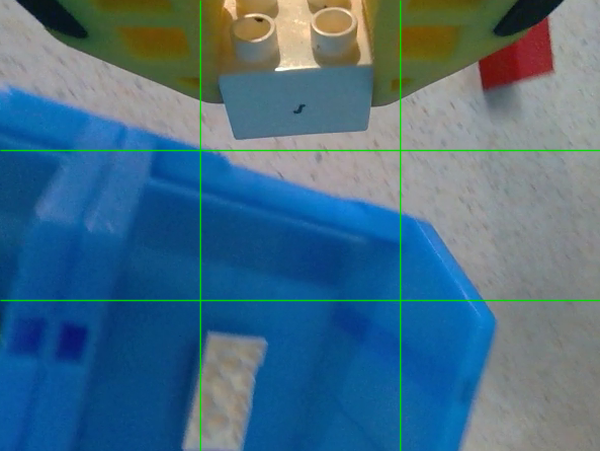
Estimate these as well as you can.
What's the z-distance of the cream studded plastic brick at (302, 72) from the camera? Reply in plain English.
Its depth is about 8 centimetres.
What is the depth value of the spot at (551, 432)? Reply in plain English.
Roughly 35 centimetres from the viewpoint.
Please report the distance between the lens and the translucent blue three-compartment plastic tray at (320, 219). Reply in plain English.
Approximately 19 centimetres.
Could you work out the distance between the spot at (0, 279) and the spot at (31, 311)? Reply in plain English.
Approximately 12 centimetres.
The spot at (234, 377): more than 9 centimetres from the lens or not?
yes
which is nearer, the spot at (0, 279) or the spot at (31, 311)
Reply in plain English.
The spot at (31, 311) is closer.
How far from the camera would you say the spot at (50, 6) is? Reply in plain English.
The spot at (50, 6) sits about 5 centimetres away.
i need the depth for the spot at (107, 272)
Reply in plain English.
Somewhere near 11 centimetres.
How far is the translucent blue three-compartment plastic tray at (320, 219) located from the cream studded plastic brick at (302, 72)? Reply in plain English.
Estimated: 12 centimetres.
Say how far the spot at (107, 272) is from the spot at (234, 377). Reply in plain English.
roughly 13 centimetres
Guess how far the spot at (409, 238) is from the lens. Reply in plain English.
It's about 20 centimetres away.
